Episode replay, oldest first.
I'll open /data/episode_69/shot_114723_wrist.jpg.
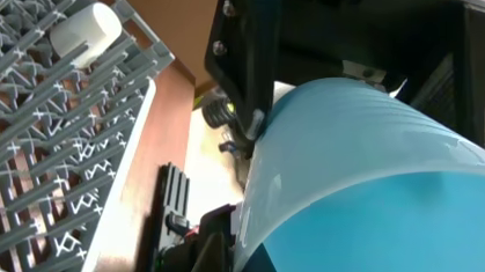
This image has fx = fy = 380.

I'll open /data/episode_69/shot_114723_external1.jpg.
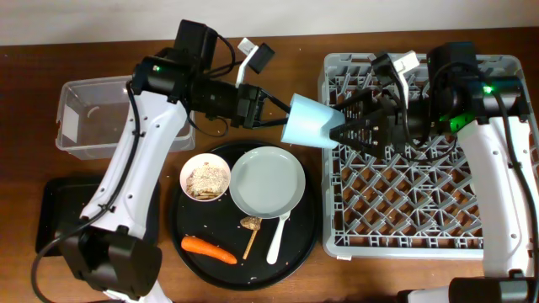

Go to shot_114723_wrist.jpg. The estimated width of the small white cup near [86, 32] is 6.8 centimeters.
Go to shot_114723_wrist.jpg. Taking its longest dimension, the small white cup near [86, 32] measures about 10.6 centimeters.
